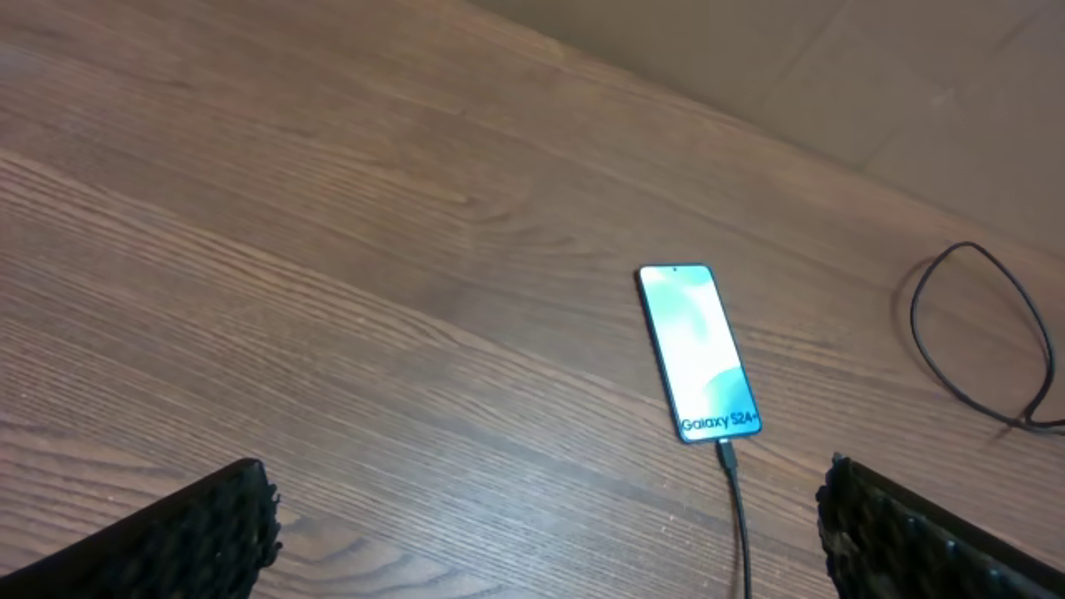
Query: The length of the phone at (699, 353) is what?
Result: 6.0 in
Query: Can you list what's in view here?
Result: Phone, black cables, wooden surface, two dark gripper fingers
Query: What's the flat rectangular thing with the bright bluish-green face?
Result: A smartphone
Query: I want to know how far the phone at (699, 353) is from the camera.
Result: 18.0 in
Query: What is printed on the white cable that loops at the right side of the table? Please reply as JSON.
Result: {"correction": "The looped cable on the right is black, not white.", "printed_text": null, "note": "No printing can be seen on it."}
